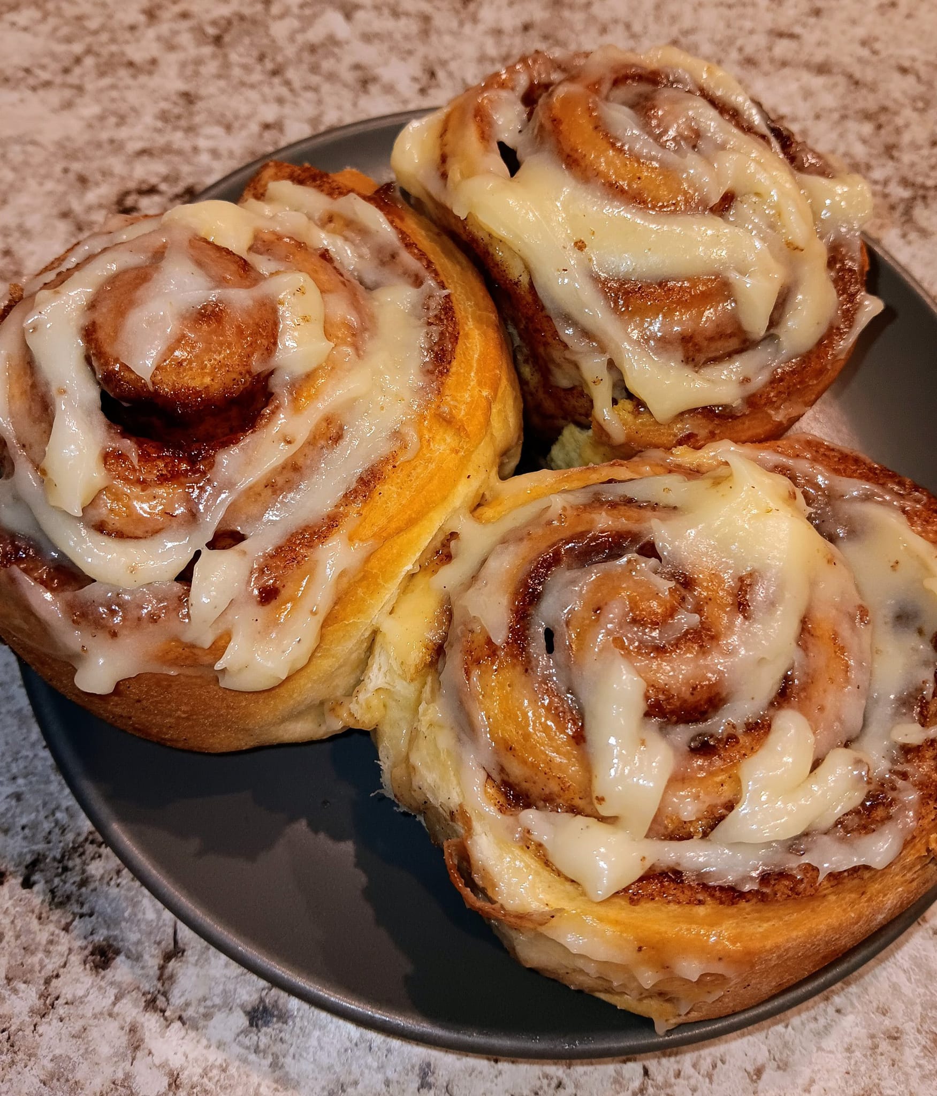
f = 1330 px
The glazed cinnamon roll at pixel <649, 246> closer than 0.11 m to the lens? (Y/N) N
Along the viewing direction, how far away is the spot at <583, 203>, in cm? about 23.9 cm
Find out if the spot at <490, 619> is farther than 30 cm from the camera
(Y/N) N
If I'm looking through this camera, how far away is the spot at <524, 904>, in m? about 0.211 m
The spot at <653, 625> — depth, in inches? about 8.3 in
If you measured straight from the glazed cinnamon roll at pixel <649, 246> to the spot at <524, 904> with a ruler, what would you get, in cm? about 11.6 cm
